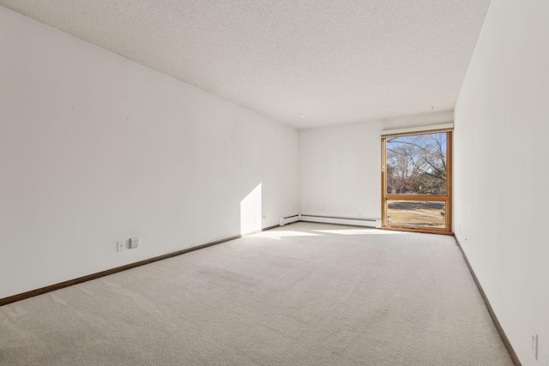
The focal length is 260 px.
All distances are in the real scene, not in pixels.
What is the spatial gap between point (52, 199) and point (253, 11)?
2.68 metres

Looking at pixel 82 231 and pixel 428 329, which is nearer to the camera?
pixel 428 329

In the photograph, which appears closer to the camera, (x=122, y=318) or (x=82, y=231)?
(x=122, y=318)

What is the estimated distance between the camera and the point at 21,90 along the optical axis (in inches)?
94.7

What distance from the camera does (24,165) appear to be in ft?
7.93

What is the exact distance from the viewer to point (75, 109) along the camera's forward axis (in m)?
2.78

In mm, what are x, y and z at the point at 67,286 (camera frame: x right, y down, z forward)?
(-2122, 1063, 2643)

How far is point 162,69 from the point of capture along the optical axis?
3527 mm

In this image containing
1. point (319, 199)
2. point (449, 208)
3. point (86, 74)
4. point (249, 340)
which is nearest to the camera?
point (249, 340)

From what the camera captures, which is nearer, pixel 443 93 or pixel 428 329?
pixel 428 329

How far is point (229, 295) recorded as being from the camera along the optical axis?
8.05ft

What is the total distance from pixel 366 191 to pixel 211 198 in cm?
380

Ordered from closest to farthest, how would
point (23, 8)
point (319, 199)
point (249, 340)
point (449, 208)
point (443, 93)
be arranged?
point (249, 340) < point (23, 8) < point (443, 93) < point (449, 208) < point (319, 199)

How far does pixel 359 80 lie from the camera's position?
384cm

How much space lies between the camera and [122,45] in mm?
2949

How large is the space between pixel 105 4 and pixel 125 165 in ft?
5.53

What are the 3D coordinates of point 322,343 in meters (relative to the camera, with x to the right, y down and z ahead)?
(0.32, 1.06, 1.71)

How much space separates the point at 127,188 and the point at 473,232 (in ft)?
13.8

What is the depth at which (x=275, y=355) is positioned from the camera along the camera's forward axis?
159 centimetres

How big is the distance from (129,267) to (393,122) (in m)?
5.87

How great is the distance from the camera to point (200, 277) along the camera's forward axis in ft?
9.61

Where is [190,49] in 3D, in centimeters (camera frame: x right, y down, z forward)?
(-97, -156, 300)

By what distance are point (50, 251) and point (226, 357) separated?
221 centimetres
